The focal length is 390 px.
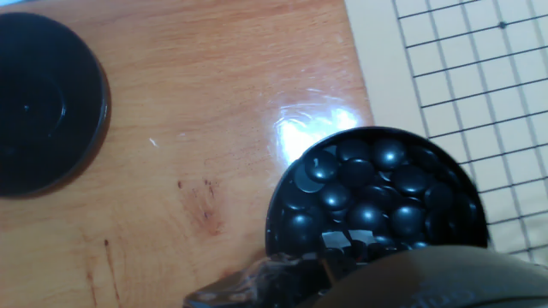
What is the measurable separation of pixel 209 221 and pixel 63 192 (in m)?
0.109

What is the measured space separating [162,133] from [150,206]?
54 mm

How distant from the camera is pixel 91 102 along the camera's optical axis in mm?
277

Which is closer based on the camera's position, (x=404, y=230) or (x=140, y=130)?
(x=404, y=230)

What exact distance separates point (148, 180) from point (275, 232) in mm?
109

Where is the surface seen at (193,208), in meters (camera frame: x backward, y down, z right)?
(-0.280, 0.037, -0.062)

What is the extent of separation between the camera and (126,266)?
278mm

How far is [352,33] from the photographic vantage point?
285 millimetres

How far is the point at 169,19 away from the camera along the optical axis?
0.292 meters

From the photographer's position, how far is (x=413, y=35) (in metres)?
0.283

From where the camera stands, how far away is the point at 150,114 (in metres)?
0.287

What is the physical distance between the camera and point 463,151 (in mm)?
275

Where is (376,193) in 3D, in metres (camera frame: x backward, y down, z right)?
(-0.240, 0.023, 0.060)

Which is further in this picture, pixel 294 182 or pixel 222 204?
pixel 222 204

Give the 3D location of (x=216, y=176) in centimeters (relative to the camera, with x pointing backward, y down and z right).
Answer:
(-28.1, 1.5, -4.6)

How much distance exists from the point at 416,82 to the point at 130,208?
8.88 inches

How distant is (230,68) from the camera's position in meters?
0.287

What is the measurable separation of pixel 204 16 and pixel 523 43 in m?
0.233

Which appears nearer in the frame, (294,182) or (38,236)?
(294,182)

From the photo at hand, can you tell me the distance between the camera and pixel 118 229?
28.0 cm

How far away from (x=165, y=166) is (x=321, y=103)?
12.2cm
